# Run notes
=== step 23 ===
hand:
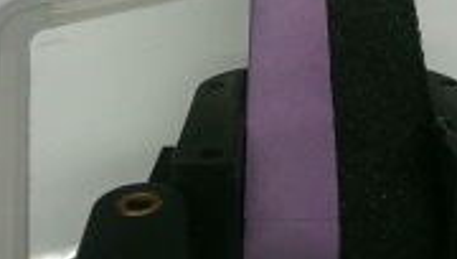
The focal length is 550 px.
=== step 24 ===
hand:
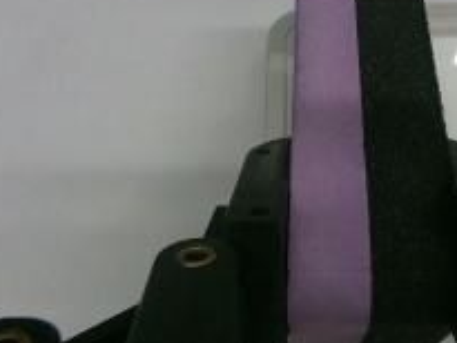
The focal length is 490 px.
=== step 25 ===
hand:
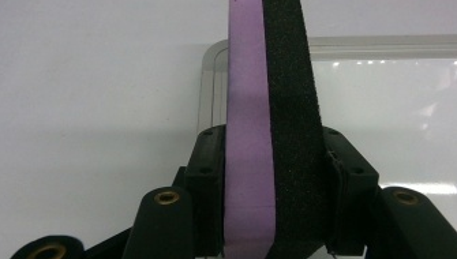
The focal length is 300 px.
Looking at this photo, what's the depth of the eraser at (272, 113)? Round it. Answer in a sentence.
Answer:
The eraser at (272, 113) has a depth from the camera of 8cm.
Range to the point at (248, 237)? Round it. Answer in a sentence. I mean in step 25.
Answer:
Seen from the camera, the point at (248, 237) lies at a depth of 7cm.
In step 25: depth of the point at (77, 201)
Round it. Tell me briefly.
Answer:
The camera is separated from the point at (77, 201) by 14cm.
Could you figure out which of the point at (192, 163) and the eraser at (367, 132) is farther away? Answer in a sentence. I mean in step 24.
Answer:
For the point at (192, 163) versus the eraser at (367, 132), the deeper object is the point at (192, 163).
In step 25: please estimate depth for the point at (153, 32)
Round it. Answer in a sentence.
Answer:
Along the camera's viewing axis, the point at (153, 32) is 20cm out.
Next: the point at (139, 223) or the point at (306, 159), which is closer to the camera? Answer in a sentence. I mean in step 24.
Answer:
Out of the point at (139, 223) and the point at (306, 159), closest to the camera is the point at (306, 159).
